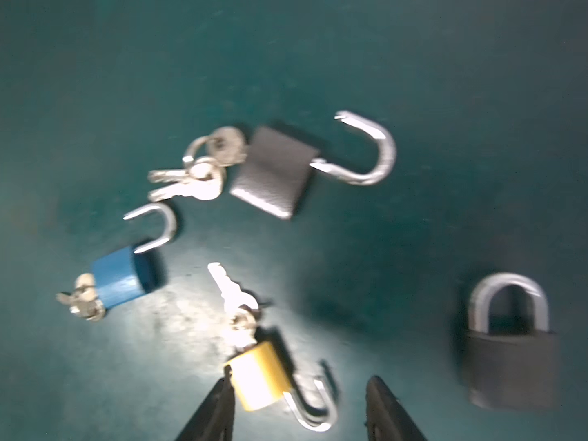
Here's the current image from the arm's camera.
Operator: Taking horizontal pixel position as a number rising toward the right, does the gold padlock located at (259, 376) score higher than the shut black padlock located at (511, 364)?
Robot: no
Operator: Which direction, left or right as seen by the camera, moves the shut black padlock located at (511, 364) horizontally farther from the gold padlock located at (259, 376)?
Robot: right
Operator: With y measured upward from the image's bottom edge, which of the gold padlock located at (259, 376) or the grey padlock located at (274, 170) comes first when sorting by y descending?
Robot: the grey padlock
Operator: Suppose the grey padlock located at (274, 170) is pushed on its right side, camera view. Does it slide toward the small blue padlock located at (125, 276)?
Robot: yes
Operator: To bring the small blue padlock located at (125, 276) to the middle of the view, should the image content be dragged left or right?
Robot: right
